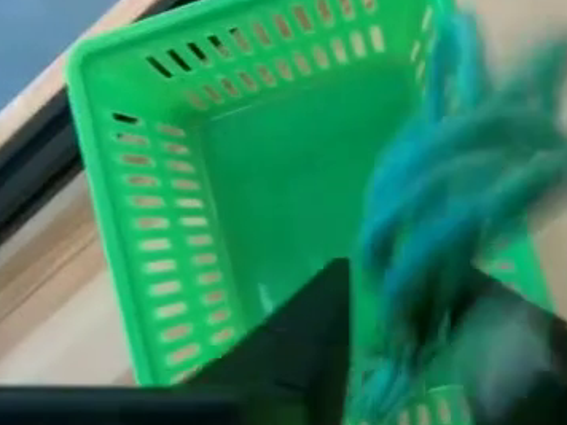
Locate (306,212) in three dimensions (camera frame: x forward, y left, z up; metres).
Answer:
(0.200, -0.010, 0.000)

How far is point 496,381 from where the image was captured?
0.249 ft

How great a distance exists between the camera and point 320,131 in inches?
7.93

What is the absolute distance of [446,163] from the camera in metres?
0.083

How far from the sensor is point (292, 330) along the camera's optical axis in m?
0.075

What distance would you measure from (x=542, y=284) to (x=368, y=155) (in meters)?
0.084

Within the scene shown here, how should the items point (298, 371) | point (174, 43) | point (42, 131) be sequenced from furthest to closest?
point (42, 131) → point (174, 43) → point (298, 371)

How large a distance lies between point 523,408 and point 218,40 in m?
0.146

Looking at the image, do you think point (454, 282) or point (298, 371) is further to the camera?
point (454, 282)

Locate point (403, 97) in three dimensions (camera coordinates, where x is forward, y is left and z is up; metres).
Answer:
(0.193, -0.046, 0.044)

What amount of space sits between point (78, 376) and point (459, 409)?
15.3 centimetres

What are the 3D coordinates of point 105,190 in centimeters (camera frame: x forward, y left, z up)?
(16.5, 5.3, 0.7)

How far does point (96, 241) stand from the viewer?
225 millimetres

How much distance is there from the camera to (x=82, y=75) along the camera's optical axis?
0.170 m

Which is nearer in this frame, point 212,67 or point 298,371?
point 298,371

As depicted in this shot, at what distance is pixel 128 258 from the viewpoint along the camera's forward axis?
165 millimetres

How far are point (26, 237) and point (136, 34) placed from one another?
0.374 feet

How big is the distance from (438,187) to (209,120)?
14.5cm

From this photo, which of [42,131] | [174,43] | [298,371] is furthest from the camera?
[42,131]

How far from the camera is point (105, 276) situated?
22.3 centimetres

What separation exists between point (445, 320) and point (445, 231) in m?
0.021

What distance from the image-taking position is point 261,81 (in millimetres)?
197

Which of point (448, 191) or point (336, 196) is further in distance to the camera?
point (336, 196)
